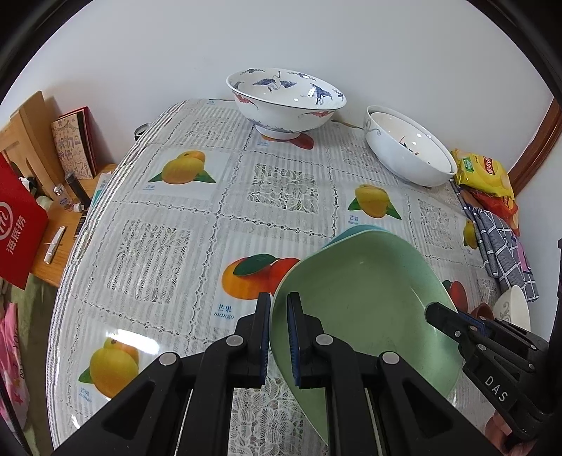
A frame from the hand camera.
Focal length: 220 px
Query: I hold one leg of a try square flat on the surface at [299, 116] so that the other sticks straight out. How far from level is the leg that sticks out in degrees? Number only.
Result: 22
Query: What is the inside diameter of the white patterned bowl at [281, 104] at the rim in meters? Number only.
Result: 0.168
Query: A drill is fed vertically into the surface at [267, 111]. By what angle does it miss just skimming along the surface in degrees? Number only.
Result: 23
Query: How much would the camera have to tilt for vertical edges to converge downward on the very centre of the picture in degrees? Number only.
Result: 35
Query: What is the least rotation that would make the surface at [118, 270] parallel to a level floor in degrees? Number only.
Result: 0
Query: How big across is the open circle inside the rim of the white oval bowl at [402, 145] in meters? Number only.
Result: 0.187
